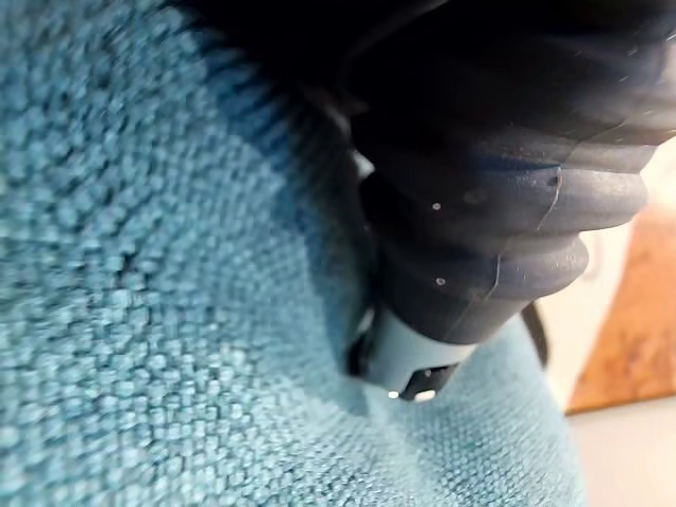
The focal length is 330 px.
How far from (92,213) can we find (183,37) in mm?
44

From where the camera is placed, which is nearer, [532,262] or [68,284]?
[68,284]

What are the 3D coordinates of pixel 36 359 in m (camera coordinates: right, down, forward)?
(-0.050, 0.014, 0.053)

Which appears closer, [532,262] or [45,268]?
[45,268]

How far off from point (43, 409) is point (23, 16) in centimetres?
8.9

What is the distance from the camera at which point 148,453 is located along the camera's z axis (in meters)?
0.06

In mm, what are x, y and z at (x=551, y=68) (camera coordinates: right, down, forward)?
(39, -39, 63)

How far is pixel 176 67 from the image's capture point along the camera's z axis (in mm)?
72

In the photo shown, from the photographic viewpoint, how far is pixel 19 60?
0.07m

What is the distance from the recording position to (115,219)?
63 mm

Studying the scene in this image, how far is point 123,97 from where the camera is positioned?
0.07 m

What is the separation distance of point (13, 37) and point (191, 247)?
6.3 centimetres

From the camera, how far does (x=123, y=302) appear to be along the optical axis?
0.207 ft

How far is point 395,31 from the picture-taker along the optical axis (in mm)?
78

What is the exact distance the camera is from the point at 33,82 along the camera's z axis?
2.42 inches
